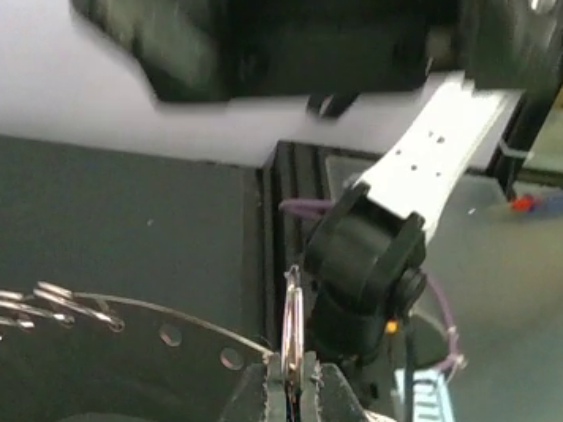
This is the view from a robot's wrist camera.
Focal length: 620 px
measured depth of the surface at (x=459, y=217): 28.6 inches
spatial distance the surface at (x=435, y=408) to the surface at (x=212, y=239): 10.1 inches
3D dist the surface at (x=362, y=218) to the surface at (x=196, y=237): 8.7 inches
the surface at (x=212, y=239) depth: 24.4 inches
